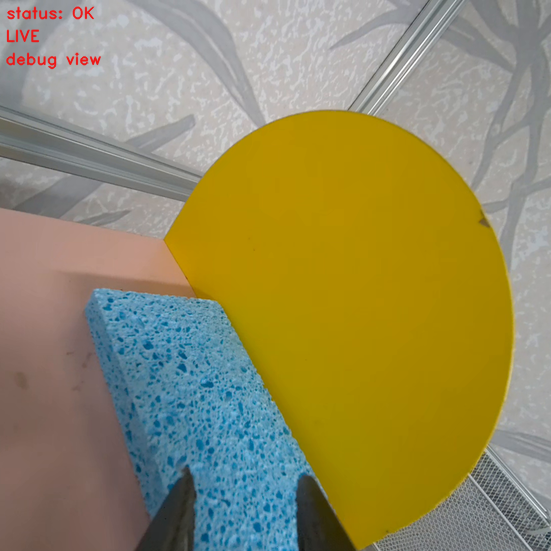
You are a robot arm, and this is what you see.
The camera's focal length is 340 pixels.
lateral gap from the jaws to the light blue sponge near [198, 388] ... 2 centimetres to the left.
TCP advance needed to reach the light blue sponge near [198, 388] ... 5 centimetres.
